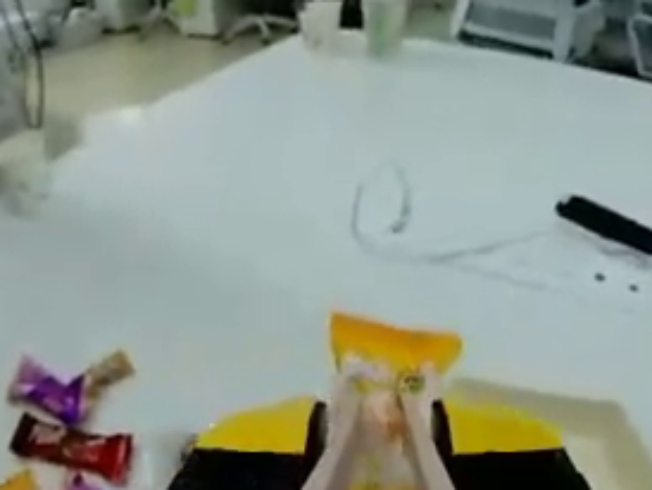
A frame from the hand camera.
i need the depth for pixel (251, 441)
Measure in meters. Roughly is fine. Number only.
Answer: 0.09
farther from camera: pixel (77, 298) than the orange snack packet near (389, 362)? (Y/N)
Answer: Y
Please compute the straight-line distance between pixel (251, 441) and the orange snack packet near (389, 362). Measure in meters. Roughly is fine. Number only.
Answer: 0.06
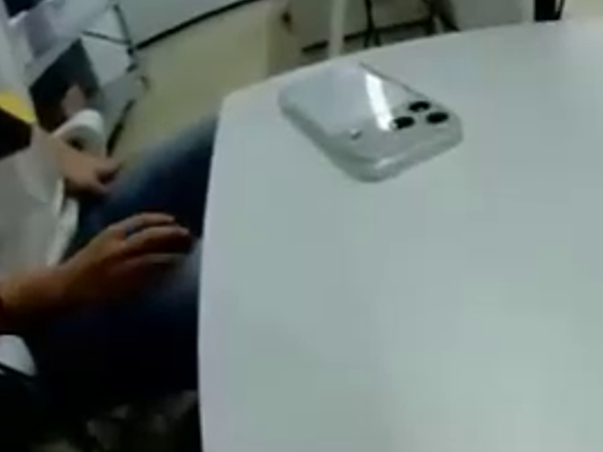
i need the depth for pixel (451, 252)
Measure in meters. Roughly is fine. Number only.
Answer: 0.21
farther from camera: the phone near (372, 120) than the white table near (514, 273)? (Y/N)
Answer: Y
Please compute the straight-line distance between the phone near (372, 120) and pixel (592, 320). Measure in meters. Roughly is fine. Number only.
Answer: 0.18
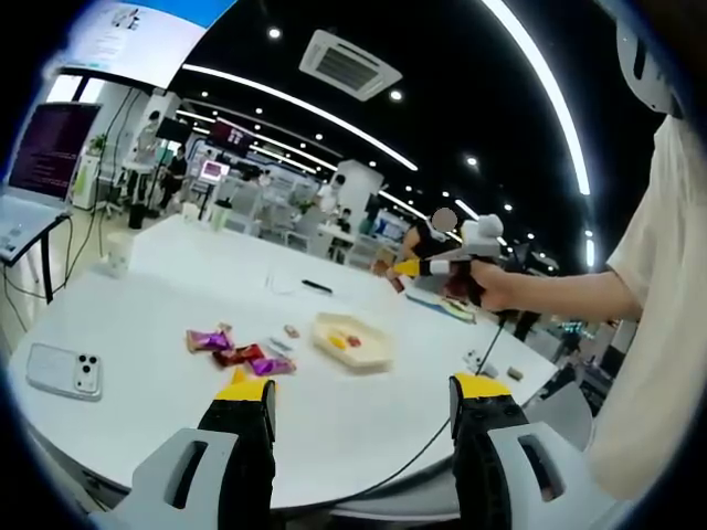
i need the depth for the pale yellow shallow tray near (351, 340)
Measure in meters. Roughly is fine. Number only.
Answer: 0.56
farther from camera: the white round table near (166, 298) than pixel (337, 120)? (Y/N)
Answer: N
Please compute the straight-line distance between the pale yellow shallow tray near (351, 340) and pixel (337, 120). Measure in meters. Roughly is fine. Number only.
Answer: 3.84
